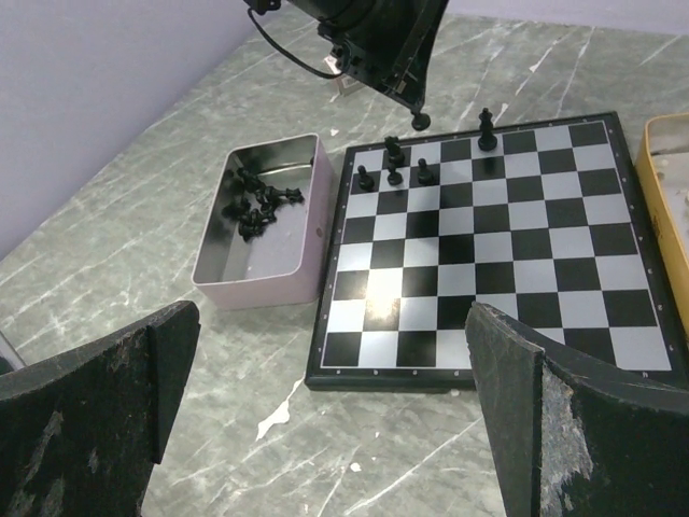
How far is the black pawn at column 487, row 142 from my fingertips? Give it in inches. Answer in JSON. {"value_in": 15.0}
Determine if the end effector, advanced 10 inches along its pointing direction, would still be short of the board at column 522, row 237. Answer in JSON. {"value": false}
which way to nudge the arm for the board at column 522, row 237, left or right
Answer in JSON. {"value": "right"}
